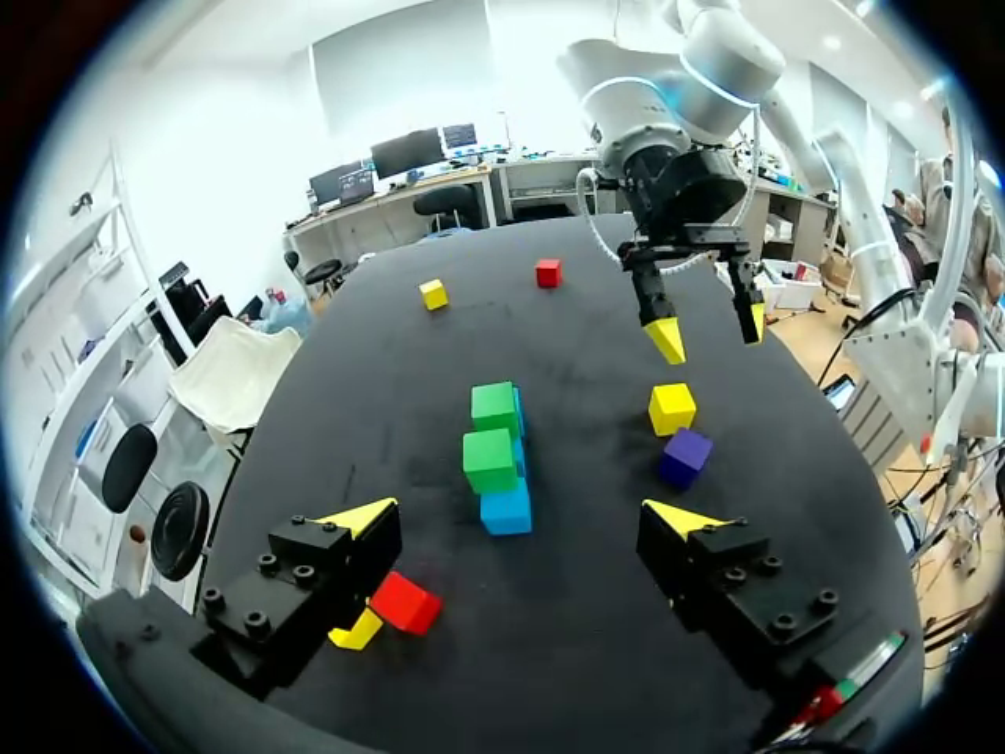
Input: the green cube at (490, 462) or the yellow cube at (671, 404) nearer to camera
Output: The green cube.
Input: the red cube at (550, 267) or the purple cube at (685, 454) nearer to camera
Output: The purple cube.
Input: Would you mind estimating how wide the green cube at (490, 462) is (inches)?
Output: 1.3 inches.
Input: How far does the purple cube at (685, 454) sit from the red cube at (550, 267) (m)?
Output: 0.326 metres.
